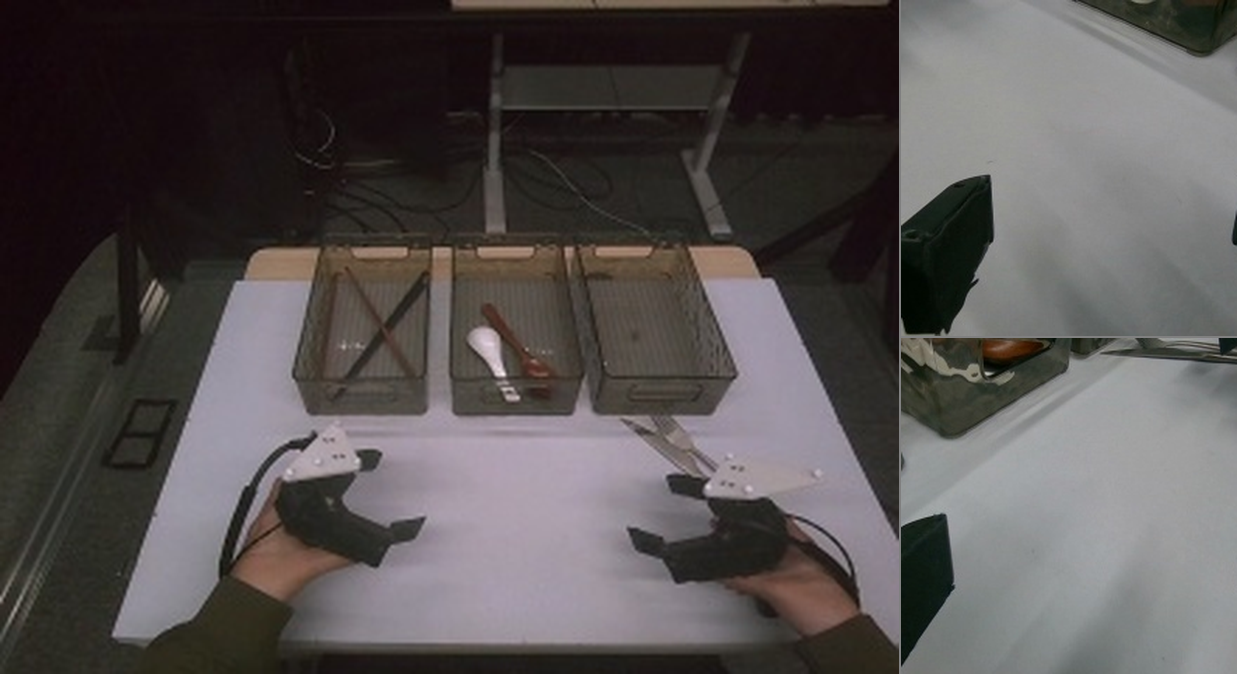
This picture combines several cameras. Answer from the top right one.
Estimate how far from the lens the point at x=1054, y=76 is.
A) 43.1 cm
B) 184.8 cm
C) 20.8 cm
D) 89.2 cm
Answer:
C
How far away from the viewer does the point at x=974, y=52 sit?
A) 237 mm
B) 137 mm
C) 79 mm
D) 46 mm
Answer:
A
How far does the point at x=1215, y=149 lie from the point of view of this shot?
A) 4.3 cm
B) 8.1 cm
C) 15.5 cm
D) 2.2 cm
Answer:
C
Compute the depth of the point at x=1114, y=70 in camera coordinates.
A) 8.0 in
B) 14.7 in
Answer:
A
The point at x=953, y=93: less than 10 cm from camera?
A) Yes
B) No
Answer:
B
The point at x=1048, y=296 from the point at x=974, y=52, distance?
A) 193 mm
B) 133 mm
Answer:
A
